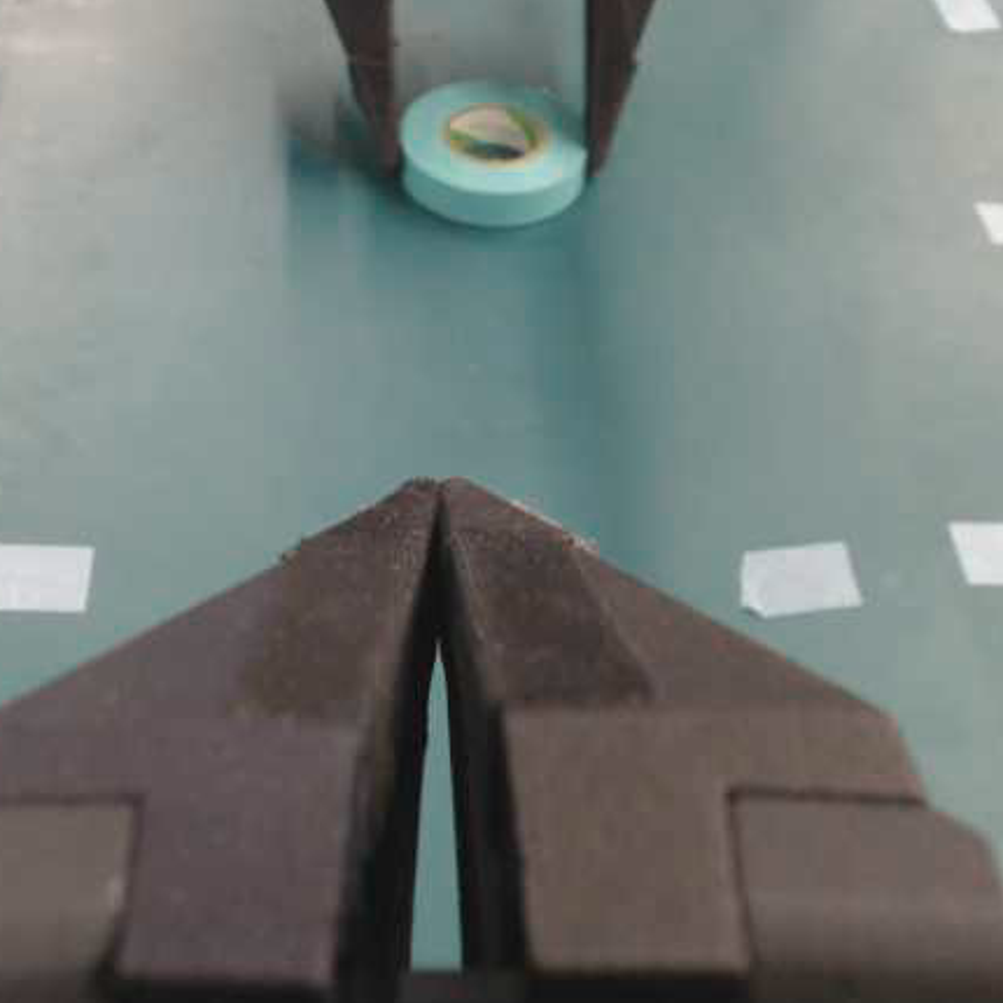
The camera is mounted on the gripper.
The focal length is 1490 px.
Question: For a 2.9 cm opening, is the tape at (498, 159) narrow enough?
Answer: nope

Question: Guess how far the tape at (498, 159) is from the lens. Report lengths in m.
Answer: Estimated at 0.416 m.

